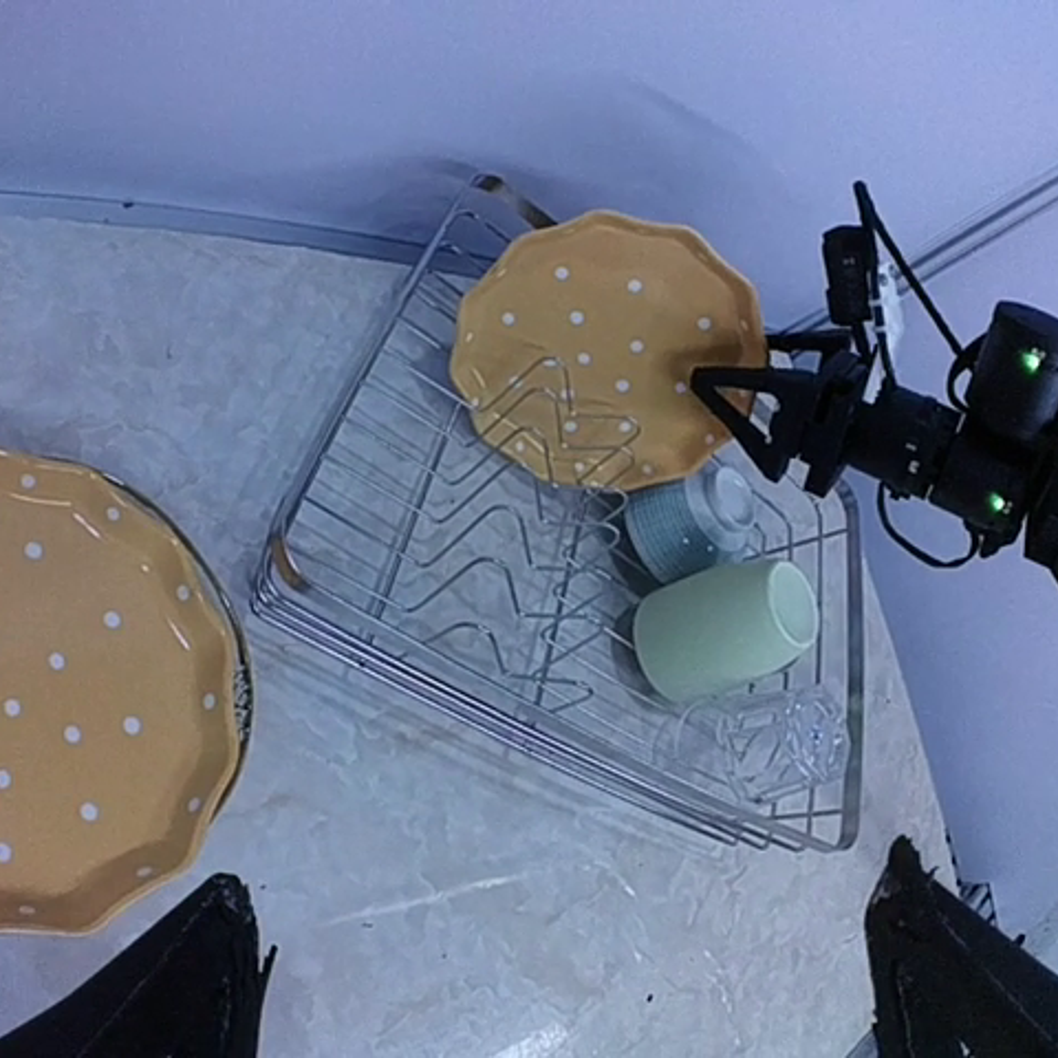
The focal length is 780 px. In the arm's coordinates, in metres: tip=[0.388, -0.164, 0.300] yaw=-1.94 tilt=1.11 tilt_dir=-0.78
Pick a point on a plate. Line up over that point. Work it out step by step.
Plate: at (585, 331)
Where the gripper would land: (155, 894)
Gap right in the image ≈ 0.169 m
Gap up in the image ≈ 0.330 m
Image right, in the arm's axes = (cos(yaw), sin(yaw)) = (cos(-1.94), sin(-1.94)) = (-0.361, -0.933)
Image up, in the arm's axes = (-sin(yaw), cos(yaw)) = (0.933, -0.361)
Move = gap right * image right + gap up * image up = 0.169 * (-0.361, -0.933) + 0.330 * (0.933, -0.361) = (0.247, -0.277) m
New position = tip + move = (0.388, -0.164) + (0.247, -0.277) = (0.635, -0.441) m
Length of the move = sqrt(0.247^2 + (-0.277)^2) = 0.371 m
Lined up to begin with (within 0.02 m)? 0.371 >= 0.02, so no
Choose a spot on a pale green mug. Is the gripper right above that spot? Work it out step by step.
Pale green mug: at (728, 627)
Where the gripper would land: (155, 894)
Gap right in the image ≈ 0.282 m
Gap up in the image ≈ 0.168 m
Image right, in the arm's axes = (cos(yaw), sin(yaw)) = (cos(-1.94), sin(-1.94)) = (-0.361, -0.933)
Image up, in the arm's axes = (-sin(yaw), cos(yaw)) = (0.933, -0.361)
Move = gap right * image right + gap up * image up = 0.282 * (-0.361, -0.933) + 0.168 * (0.933, -0.361) = (0.055, -0.324) m
New position = tip + move = (0.388, -0.164) + (0.055, -0.324) = (0.443, -0.488) m
Length of the move = sqrt(0.055^2 + (-0.324)^2) = 0.329 m
Lined up (within 0.02 m)? 0.329 >= 0.02, so no
